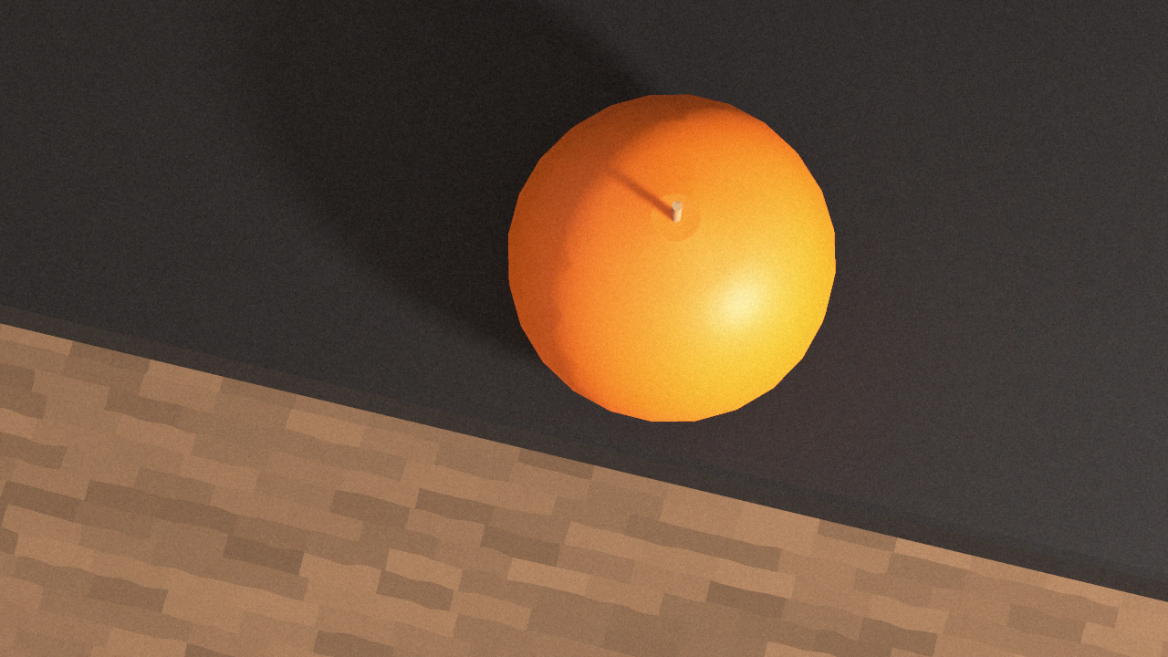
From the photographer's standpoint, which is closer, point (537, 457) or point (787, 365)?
point (787, 365)

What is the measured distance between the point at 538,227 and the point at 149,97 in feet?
0.447

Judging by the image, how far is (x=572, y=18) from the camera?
82.8 cm

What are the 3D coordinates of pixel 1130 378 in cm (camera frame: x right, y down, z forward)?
(14.6, 1.3, 80.5)

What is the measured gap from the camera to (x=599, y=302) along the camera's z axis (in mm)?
737

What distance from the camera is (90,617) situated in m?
1.743

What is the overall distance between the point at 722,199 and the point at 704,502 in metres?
1.031

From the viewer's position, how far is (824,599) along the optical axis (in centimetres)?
174.6

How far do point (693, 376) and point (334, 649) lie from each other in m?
1.025

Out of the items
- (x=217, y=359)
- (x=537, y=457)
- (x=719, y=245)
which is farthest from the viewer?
(x=537, y=457)

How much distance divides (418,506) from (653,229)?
1.039 metres

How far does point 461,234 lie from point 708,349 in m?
0.103

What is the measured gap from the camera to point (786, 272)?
74.1 centimetres

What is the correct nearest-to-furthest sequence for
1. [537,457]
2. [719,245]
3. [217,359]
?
[719,245], [217,359], [537,457]

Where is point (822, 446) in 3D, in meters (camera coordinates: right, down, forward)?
(0.063, 0.031, 0.800)

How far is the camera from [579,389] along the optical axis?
763mm

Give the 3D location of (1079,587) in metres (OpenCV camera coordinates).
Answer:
(0.288, 0.150, 1.748)

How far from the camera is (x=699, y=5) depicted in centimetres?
82.9

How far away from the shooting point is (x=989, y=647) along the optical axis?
1.739 m

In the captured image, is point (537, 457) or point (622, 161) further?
point (537, 457)

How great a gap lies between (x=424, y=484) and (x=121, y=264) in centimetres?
95.6

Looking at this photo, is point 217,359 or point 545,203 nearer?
point 545,203

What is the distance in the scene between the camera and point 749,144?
74.8 centimetres
